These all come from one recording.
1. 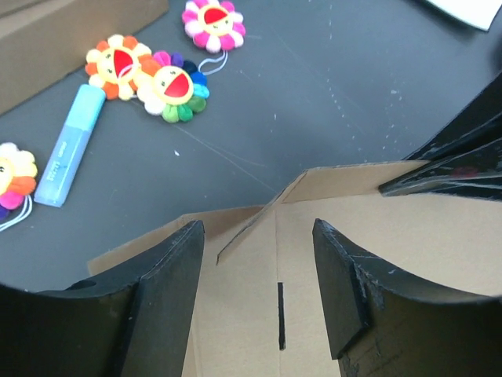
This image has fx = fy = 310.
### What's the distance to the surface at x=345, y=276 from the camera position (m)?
Roughly 0.092 m.

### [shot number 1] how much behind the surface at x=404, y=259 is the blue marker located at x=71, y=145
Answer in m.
Roughly 0.038 m.

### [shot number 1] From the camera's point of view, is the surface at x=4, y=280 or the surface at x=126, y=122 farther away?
The surface at x=126, y=122.

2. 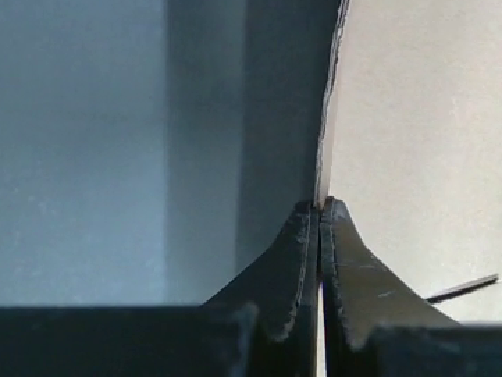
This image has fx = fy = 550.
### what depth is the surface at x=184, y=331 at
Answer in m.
Roughly 0.035 m.

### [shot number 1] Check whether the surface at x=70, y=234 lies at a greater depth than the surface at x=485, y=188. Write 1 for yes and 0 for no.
1

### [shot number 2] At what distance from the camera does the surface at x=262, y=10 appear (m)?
Roughly 0.158 m.

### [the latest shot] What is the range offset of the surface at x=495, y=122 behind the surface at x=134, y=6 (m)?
Roughly 0.074 m.

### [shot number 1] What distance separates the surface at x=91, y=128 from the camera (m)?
Roughly 0.282 m.

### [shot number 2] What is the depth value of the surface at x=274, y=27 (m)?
Roughly 0.161 m.

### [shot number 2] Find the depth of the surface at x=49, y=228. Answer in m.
Roughly 0.167 m.

